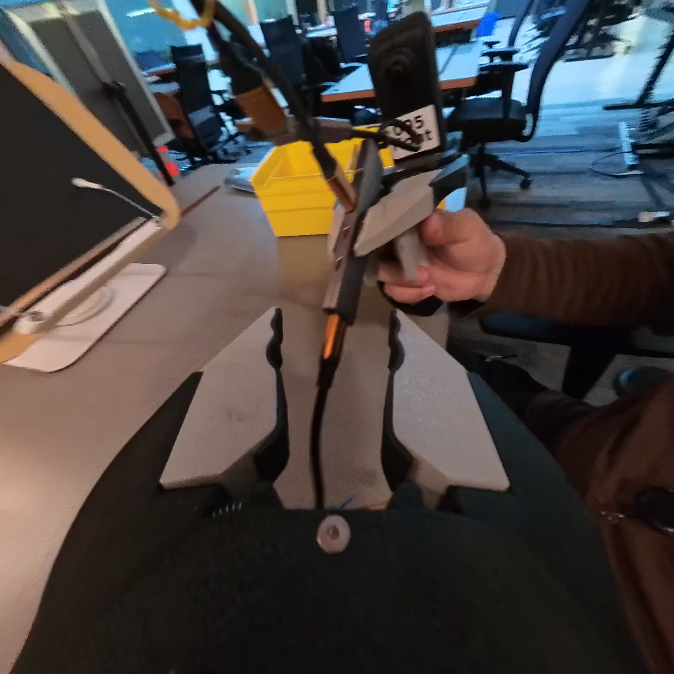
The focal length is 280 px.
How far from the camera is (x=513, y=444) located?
69 mm

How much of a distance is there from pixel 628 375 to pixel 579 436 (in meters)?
1.073

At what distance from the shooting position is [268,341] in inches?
4.17

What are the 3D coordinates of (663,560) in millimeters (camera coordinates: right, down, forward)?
(224, 153, 194)

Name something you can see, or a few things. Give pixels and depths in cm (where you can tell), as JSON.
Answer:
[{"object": "table", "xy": [218, 262], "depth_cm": 48.4}, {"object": "hub", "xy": [344, 262], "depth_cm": 13.8}, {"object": "bin", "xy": [291, 189], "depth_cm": 43.2}, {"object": "monitor", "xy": [54, 175], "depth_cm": 34.0}, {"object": "cable", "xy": [317, 420]}]

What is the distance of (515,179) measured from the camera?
83.33 inches

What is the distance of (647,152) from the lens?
6.921ft

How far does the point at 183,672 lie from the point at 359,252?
137mm

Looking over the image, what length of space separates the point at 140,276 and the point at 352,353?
0.406 m

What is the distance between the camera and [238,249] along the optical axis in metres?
0.504

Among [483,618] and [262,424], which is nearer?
[483,618]

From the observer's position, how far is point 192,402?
0.264ft

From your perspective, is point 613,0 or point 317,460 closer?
point 317,460

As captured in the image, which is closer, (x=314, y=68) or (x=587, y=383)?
(x=587, y=383)

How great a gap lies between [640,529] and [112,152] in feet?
2.293

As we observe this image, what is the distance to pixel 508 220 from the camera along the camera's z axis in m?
1.786

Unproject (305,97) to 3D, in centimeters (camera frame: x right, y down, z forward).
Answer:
(-19.2, -146.4, 173.1)

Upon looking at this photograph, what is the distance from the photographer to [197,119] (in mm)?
2351
